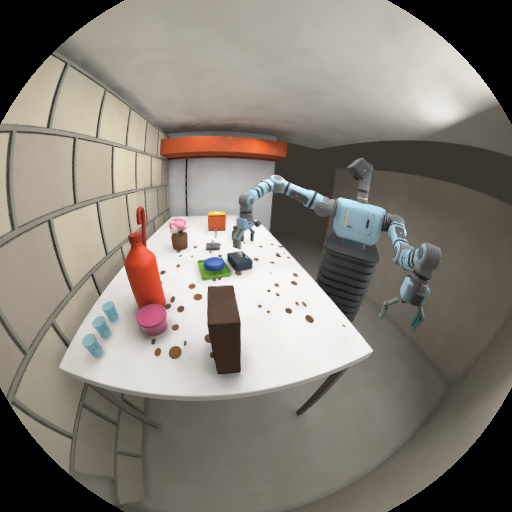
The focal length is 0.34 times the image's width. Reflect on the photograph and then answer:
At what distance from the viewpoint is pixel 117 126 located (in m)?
0.569

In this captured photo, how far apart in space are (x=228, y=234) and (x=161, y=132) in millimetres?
1364

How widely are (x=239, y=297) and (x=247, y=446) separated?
98.8cm

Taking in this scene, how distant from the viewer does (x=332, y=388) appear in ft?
3.166

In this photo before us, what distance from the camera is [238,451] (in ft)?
1.794

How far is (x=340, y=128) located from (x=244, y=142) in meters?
0.999

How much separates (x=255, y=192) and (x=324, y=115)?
1.046 m

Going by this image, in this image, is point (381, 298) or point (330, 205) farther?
point (381, 298)

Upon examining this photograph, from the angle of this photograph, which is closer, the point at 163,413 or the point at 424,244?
the point at 424,244

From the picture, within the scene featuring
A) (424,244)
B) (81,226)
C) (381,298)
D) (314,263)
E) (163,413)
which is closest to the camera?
(424,244)

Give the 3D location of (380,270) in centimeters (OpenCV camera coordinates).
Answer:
(159.7, 18.6, 182.2)

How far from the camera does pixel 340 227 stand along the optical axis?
0.831 m

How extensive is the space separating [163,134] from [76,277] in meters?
1.717

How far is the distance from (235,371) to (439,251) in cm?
60.5

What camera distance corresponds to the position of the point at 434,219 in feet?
3.371

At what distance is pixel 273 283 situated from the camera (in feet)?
2.522

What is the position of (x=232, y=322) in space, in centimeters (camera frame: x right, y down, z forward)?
(-4.1, 11.6, 28.7)

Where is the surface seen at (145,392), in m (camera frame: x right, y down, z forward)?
(-0.268, 0.331, 0.266)

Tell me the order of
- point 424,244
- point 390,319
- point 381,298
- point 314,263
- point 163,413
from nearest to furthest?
1. point 424,244
2. point 163,413
3. point 390,319
4. point 381,298
5. point 314,263

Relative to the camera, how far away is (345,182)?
2342 millimetres

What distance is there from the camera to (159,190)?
5.114ft

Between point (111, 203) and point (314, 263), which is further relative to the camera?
point (314, 263)

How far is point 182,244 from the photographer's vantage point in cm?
101.7
